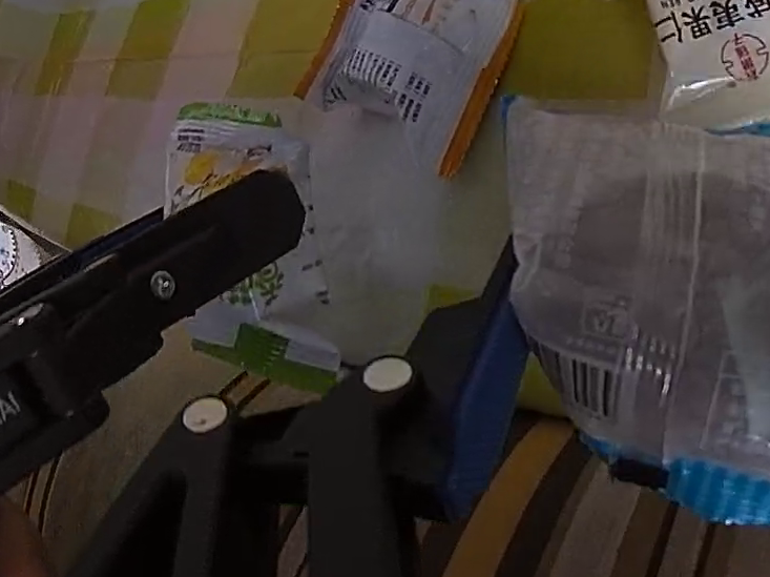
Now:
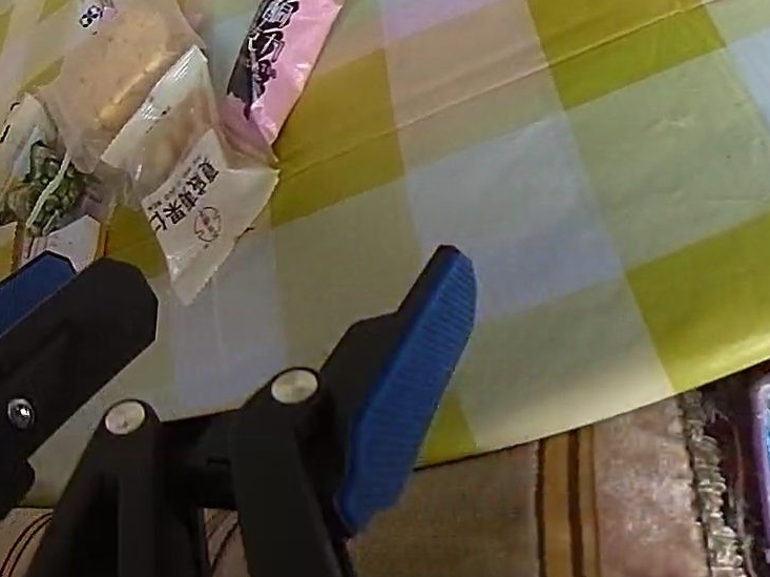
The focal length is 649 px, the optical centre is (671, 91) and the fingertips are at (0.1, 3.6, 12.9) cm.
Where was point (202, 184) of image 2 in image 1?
[765, 6]
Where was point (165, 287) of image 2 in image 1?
[641, 117]
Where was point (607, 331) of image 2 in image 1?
out of view
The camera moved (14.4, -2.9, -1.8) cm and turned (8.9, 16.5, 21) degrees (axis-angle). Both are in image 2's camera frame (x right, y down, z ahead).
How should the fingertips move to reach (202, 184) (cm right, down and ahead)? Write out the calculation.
In image 1: (765, 6)
Lens distortion: too large to triangulate
Depth by eye ≈ 19.0 cm
Right of the camera ≈ -17.2 cm
Down from the camera ≈ 3.4 cm
From the fingertips = (right, down, depth) - fingertips = (-17.2, 3.4, 19.0) - (0.1, 3.6, 12.9) = (-17.3, -0.2, 6.1) cm
Between the fingers? no
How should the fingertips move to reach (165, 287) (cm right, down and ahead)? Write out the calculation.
In image 1: (641, 117)
Lens distortion: too large to triangulate
Depth by eye ≈ 18.4 cm
Right of the camera ≈ -19.4 cm
Down from the camera ≈ 7.5 cm
From the fingertips = (right, down, depth) - fingertips = (-19.4, 7.5, 18.4) - (0.1, 3.6, 12.9) = (-19.5, 3.9, 5.5) cm
Between the fingers? no
